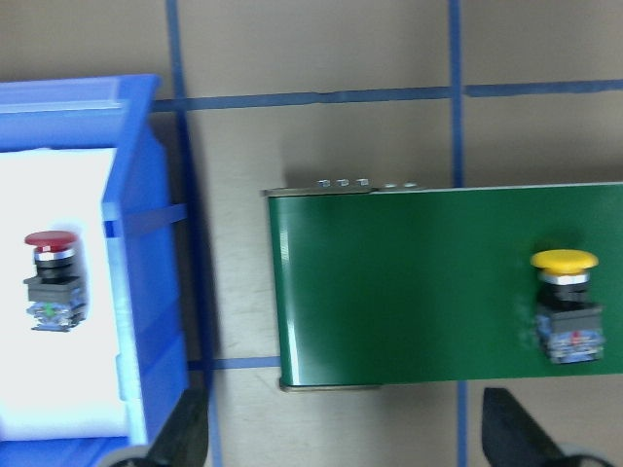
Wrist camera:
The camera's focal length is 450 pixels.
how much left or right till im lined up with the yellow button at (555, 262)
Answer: Right 163 millimetres
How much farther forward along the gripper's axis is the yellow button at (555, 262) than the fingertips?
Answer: 176 millimetres
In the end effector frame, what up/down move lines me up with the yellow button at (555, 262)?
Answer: Up 18 millimetres
